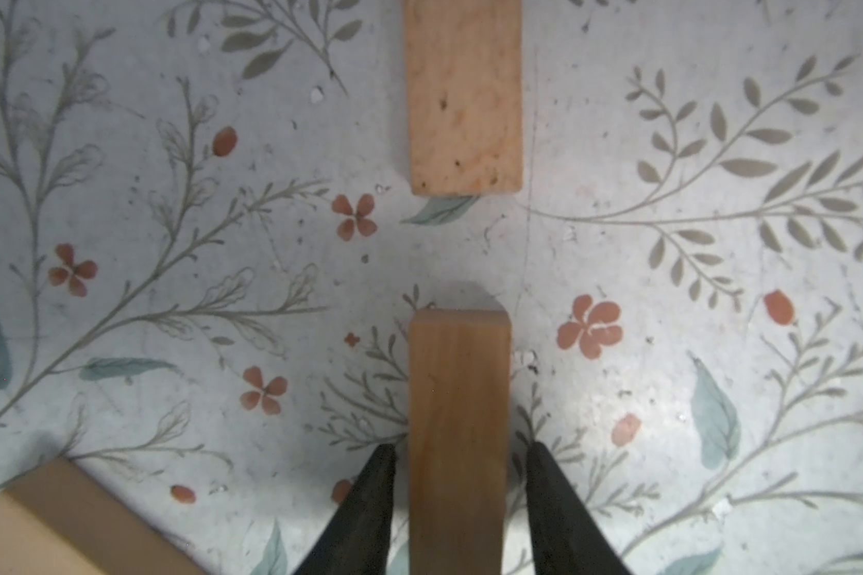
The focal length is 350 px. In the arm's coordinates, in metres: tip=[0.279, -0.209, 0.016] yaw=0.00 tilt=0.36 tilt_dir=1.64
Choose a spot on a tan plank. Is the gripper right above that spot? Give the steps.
Tan plank: at (457, 384)
Going straight down, the gripper lands at: (457, 460)
Offset right in the picture ≈ 0.001 m
Offset up in the picture ≈ 0.026 m
Picture right, in the arm's axes = (cos(yaw), sin(yaw)) = (cos(0.00), sin(0.00)) = (1.000, 0.000)
Picture up, in the arm's axes = (-sin(yaw), cos(yaw)) = (0.000, 1.000)
Move = offset right × picture right + offset up × picture up = 0.001 × (1.000, 0.000) + 0.026 × (0.000, 1.000) = (0.001, 0.026) m
New position = tip + move = (0.279, -0.209) + (0.001, 0.026) = (0.280, -0.183) m
Distance to move = √(0.001² + 0.026²) = 0.026 m
Lined up (within 0.02 m)? 0.026 ≥ 0.02, so no
